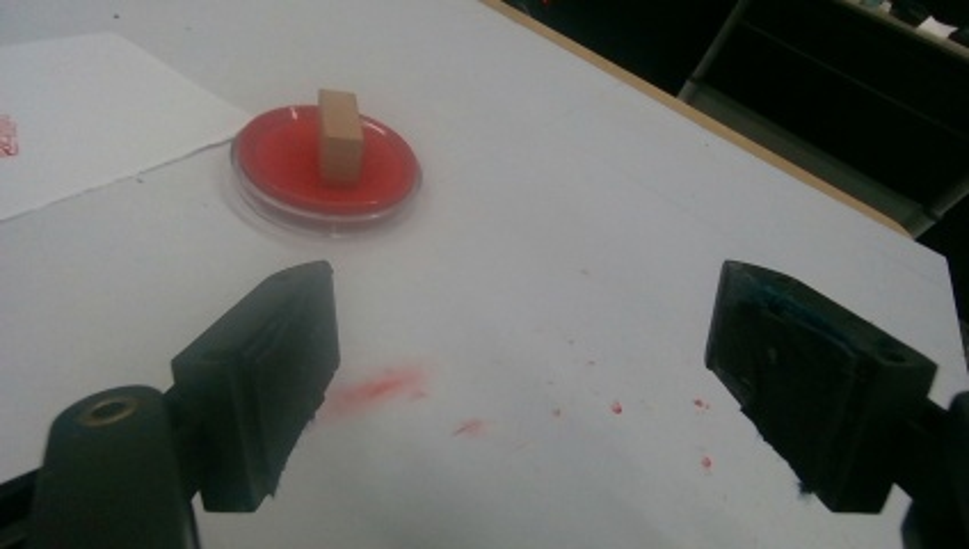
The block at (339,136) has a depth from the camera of 18.7cm.
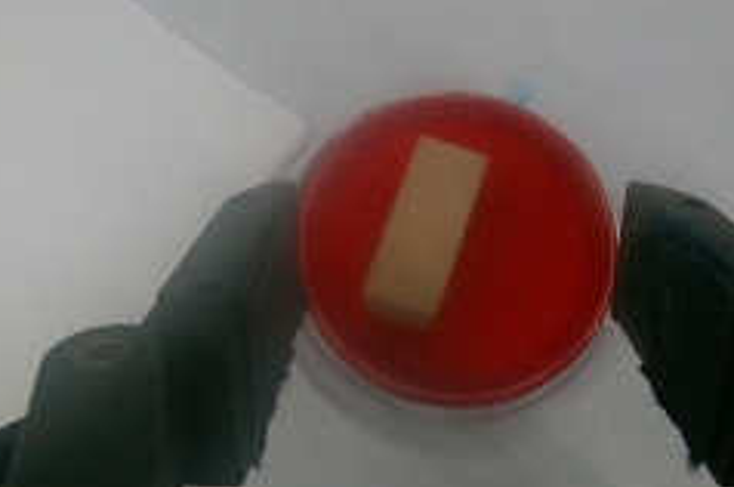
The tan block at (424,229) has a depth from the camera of 13.3cm.
